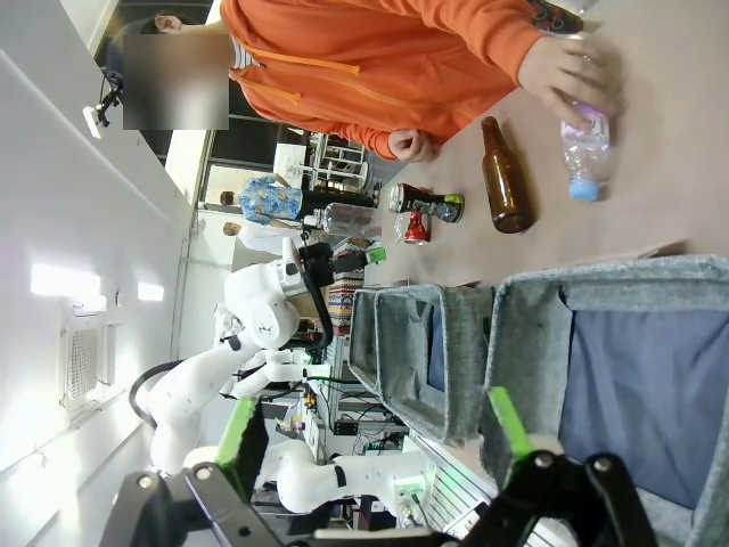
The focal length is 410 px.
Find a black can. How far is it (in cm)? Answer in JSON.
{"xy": [408, 198], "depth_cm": 68.4}
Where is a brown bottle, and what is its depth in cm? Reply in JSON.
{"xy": [513, 213], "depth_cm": 50.2}
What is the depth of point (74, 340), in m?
2.447
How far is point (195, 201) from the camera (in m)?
5.582
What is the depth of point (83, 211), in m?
2.470
